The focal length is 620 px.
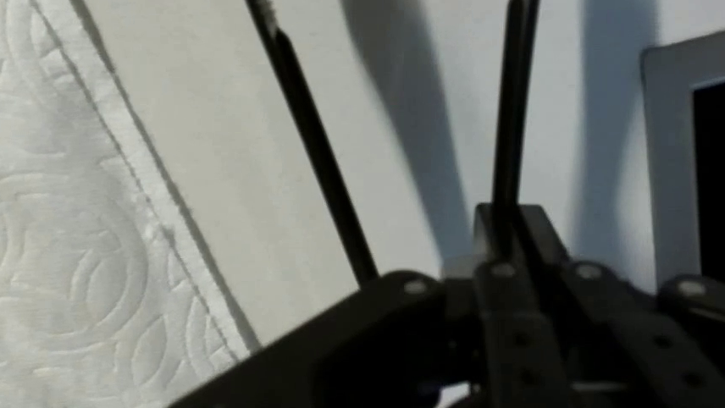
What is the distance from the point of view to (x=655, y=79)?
8.10 inches

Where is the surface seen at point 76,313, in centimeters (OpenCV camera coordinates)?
(-9.3, 3.5, 20.9)

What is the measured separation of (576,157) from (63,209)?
169 millimetres

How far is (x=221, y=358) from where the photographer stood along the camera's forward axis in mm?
222

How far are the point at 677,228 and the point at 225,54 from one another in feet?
0.565

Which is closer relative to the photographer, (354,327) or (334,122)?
(354,327)

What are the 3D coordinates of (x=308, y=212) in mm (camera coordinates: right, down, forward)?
(-18, 3, 210)

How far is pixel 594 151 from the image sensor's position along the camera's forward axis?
0.215 metres

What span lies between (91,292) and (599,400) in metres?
0.167

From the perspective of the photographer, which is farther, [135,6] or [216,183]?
[216,183]

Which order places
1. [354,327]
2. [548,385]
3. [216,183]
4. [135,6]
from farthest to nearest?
[216,183]
[135,6]
[354,327]
[548,385]

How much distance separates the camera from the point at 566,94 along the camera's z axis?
20.6 centimetres

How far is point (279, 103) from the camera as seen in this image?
0.196 meters

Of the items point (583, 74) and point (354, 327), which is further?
point (583, 74)

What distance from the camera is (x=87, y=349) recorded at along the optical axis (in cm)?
21.3

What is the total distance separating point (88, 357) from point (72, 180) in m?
0.062

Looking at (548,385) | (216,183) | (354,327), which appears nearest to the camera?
(548,385)

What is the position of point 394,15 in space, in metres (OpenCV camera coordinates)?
(0.010, -0.058, 0.190)

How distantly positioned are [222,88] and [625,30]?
132 mm

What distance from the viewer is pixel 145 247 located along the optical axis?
205 mm

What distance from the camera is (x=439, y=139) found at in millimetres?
206

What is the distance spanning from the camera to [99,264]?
0.671 feet

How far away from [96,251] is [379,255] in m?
0.092
